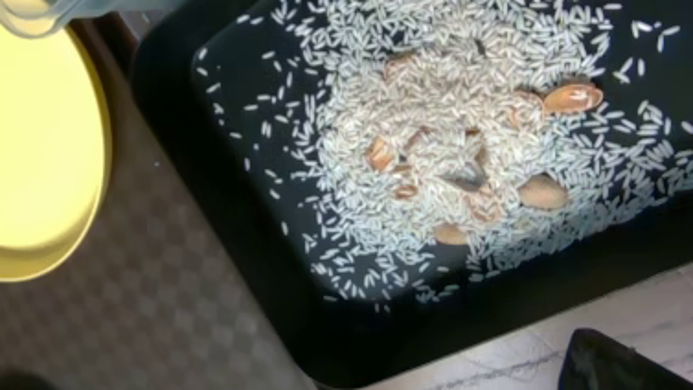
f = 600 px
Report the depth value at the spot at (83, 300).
Around 35.1 cm

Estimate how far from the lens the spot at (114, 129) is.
Around 31.5 cm

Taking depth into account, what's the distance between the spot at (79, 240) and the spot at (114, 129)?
Around 6.5 cm

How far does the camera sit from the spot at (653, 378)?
Around 8.3 cm

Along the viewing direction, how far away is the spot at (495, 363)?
Around 29.8 cm

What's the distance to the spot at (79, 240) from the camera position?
Around 31.8 cm

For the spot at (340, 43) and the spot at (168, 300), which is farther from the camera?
The spot at (168, 300)

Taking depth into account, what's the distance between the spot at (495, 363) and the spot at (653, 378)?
Around 22.4 cm

